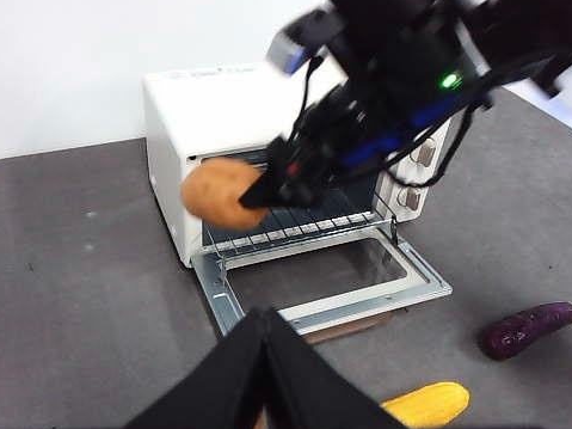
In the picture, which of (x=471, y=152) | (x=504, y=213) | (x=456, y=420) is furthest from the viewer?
(x=471, y=152)

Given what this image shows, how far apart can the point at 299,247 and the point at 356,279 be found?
9.0 centimetres

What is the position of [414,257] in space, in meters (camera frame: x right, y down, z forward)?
(0.167, 0.056, 0.714)

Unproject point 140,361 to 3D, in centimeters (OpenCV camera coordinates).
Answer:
(-16.5, 16.6, 60.7)

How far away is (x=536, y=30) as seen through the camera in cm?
34.6

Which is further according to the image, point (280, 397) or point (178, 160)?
point (178, 160)

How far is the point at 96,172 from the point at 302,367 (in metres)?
0.847

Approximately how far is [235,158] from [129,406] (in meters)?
0.291

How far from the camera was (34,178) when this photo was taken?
849mm

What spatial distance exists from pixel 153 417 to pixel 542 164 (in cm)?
104.5

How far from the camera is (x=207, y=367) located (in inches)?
3.84

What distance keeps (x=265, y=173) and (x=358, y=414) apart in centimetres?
35.5

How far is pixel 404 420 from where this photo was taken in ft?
1.759

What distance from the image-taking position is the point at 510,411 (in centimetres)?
60.2

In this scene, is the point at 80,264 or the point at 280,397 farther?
the point at 80,264

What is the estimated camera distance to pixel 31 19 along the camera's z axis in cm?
78.0

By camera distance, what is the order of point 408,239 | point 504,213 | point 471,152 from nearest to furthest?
point 408,239 < point 504,213 < point 471,152

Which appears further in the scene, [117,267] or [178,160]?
[117,267]

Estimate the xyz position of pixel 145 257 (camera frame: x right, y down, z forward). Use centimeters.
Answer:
(-19.3, 5.9, 73.6)

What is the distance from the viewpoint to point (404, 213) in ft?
2.596

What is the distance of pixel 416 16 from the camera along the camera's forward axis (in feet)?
1.147

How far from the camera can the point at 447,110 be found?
14.43 inches

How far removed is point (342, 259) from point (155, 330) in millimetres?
275
